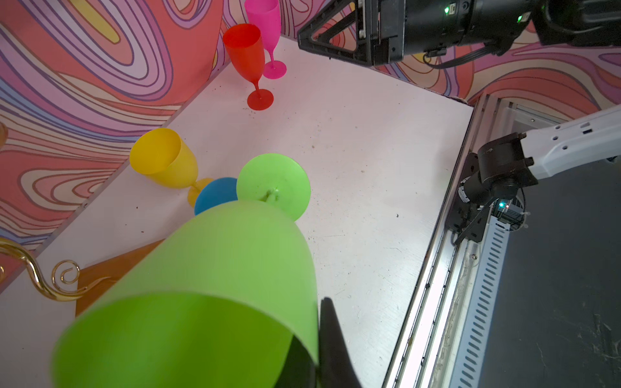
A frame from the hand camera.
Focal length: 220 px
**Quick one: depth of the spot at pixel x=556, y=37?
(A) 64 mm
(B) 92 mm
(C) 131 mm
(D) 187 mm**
D

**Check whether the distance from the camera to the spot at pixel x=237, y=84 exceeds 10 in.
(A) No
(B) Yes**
B

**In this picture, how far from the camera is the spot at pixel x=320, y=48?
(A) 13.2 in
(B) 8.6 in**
B

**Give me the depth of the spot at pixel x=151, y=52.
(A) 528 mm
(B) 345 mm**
A

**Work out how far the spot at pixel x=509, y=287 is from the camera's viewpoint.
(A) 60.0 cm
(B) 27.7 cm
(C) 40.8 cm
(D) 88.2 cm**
C

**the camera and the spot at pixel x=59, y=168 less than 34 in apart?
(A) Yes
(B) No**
A

